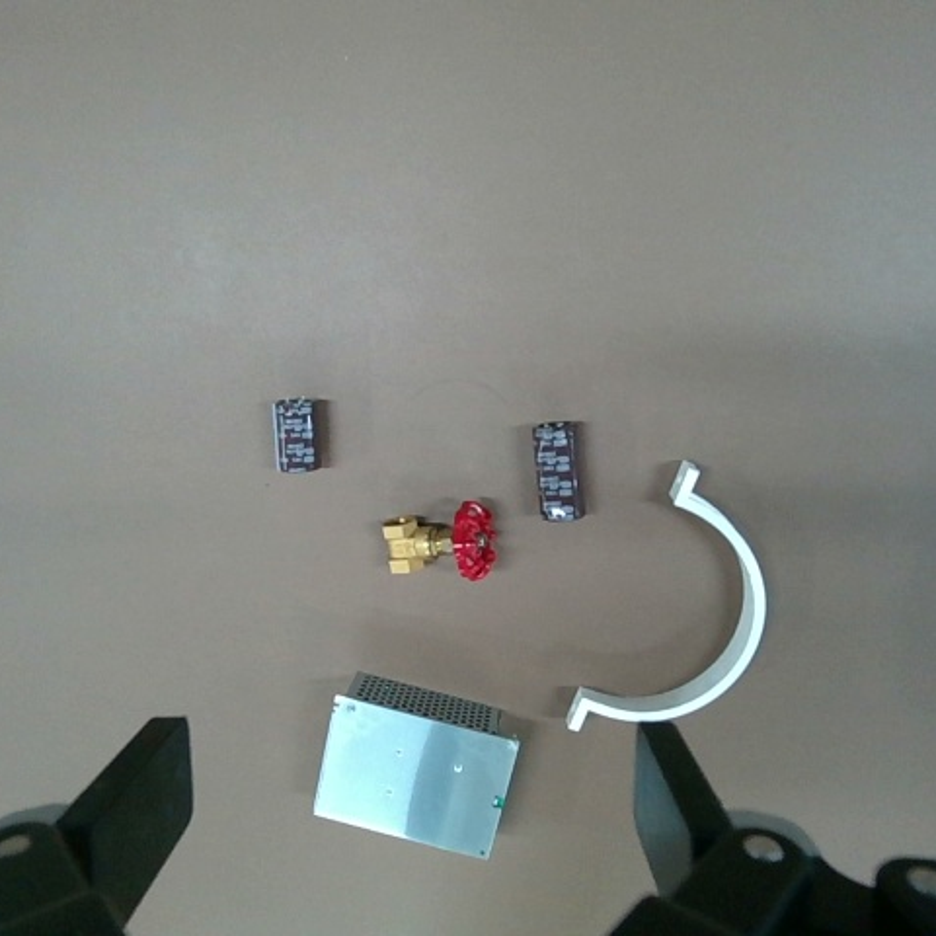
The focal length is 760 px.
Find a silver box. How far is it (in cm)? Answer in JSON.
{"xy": [418, 765], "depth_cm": 51.8}
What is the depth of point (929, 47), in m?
0.43
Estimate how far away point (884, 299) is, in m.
0.46
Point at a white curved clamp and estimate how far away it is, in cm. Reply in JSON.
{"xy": [691, 697], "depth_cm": 50.6}
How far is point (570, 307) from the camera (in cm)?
48.1
